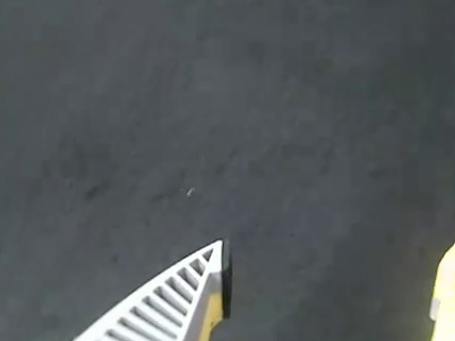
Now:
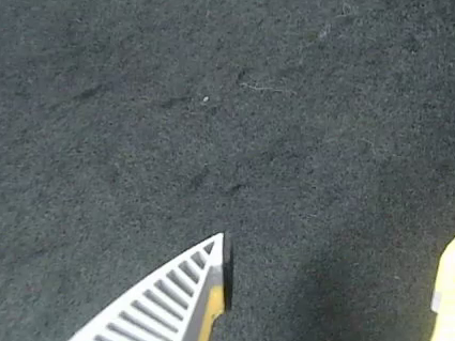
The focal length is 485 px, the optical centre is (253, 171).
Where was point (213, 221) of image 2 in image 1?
hidden
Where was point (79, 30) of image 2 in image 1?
[85, 139]
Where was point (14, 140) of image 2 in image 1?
[29, 232]
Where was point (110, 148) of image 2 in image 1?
[109, 236]
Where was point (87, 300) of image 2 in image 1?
hidden
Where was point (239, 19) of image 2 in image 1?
[215, 128]
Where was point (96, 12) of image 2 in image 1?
[100, 125]
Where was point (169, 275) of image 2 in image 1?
on the gripper
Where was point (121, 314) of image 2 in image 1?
on the gripper
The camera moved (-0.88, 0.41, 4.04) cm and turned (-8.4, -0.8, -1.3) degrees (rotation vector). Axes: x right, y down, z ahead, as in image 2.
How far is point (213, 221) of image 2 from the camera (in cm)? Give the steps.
Match in image 1: hidden, so can't triangulate
Estimated depth ≈ 17.2 cm
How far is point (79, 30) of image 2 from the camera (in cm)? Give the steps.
Match in image 1: (85, 139)
Lens distortion: small
Without the rotation = (85, 139) rotated by (8.4, 0.8, 1.3) degrees = (91, 63)
Shift in y = 63 − 30 = 33 px
Pixels from centre = 63 − 171 = -108 px
Depth = (focal length × move down − pixels from centre × move ahead) / shift = (485 × 0.41 − (-108) × 4.04) / 33 = (198.85 − (-436.32)) / 33 = 635.17 / 33 = 19.2 cm
